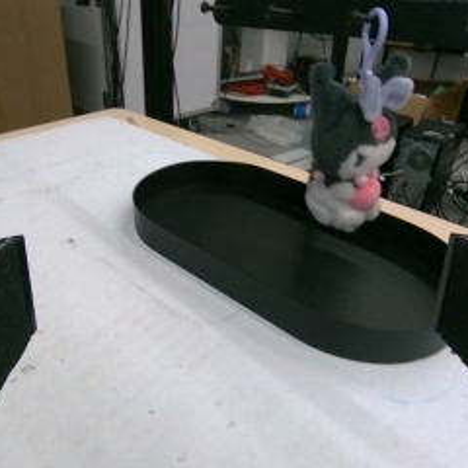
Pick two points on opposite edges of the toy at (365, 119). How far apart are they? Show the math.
True span ≈ 5.6 cm
Endpoints: (313, 118), (395, 120)
Apparent span = sqrt((395 - 313)^2 + (120 - 118)^2) = 82 px
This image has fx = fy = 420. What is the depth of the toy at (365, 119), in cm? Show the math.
Depth = focal length * true span / apparent span = 420 * 5.6 / 82 = 28.7 cm
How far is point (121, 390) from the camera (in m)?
0.246
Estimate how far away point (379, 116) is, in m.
0.286
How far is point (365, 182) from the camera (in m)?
0.311
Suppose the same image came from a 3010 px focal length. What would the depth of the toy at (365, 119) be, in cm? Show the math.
Depth = focal length * true span / apparent span = 3010 * 5.6 / 82 = 205.6 cm
